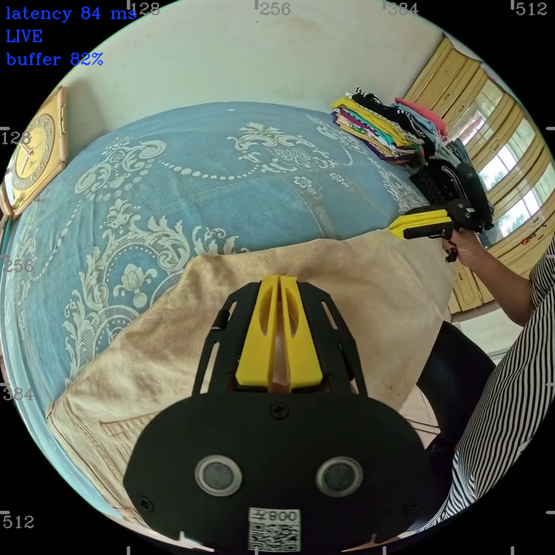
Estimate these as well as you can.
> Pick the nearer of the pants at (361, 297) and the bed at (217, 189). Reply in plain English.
The pants is the nearer one.
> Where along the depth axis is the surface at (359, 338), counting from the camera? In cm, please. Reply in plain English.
I'd say 32.3 cm.
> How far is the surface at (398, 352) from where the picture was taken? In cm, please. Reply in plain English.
About 32.8 cm.
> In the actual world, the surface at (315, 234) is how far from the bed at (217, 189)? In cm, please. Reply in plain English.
Approximately 30.7 cm.
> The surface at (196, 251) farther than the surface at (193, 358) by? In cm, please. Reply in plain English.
12.7 cm, approximately.
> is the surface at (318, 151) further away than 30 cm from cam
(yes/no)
Yes.
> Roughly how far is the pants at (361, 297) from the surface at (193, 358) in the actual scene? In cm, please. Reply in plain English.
Estimated: 36.7 cm.
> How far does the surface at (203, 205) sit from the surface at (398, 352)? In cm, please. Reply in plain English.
Best guess: 62.9 cm.
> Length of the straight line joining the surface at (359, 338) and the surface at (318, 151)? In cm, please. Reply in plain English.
About 83.5 cm.
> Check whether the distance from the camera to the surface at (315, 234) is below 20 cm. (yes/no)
No.
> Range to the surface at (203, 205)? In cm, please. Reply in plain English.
Around 39.6 cm.
